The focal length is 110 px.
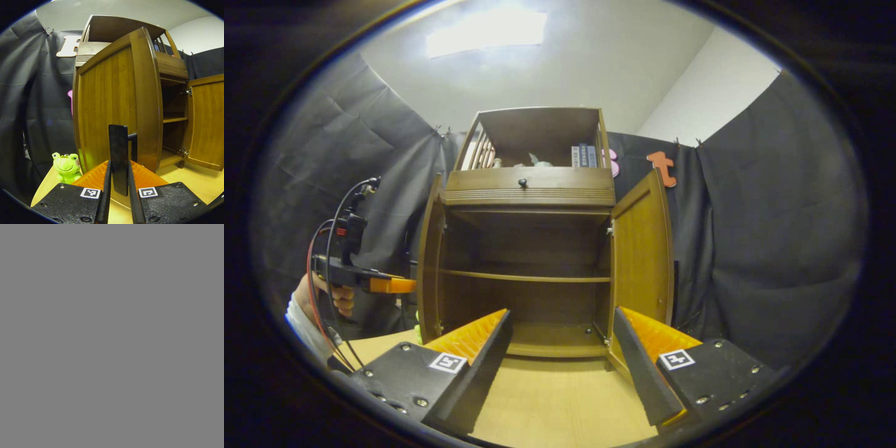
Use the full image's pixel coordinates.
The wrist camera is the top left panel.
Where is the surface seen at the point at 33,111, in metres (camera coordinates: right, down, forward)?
(-0.517, -0.005, 0.542)

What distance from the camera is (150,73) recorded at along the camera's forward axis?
0.418 ft

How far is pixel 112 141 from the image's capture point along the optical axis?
0.13 m

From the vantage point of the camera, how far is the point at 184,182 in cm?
29.3

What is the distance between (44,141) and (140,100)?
2.301ft

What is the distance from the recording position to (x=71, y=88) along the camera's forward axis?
2.244 feet

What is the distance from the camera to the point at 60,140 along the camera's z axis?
62.9 cm

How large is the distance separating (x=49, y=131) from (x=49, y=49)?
0.78 meters

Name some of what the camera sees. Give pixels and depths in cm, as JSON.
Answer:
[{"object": "plush frog", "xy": [67, 167], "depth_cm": 35.5}, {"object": "handle", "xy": [119, 158], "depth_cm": 12.0}]

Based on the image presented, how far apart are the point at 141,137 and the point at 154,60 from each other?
0.414ft

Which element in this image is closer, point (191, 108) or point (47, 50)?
point (191, 108)

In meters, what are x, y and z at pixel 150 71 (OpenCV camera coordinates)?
(0.052, -0.064, 0.128)

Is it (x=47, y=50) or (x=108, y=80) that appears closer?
(x=108, y=80)

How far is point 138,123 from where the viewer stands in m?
0.15

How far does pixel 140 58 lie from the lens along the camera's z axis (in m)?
0.14

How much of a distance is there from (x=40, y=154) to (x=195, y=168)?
98.1 centimetres

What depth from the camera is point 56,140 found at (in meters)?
0.62

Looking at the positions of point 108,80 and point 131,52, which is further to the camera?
point 108,80
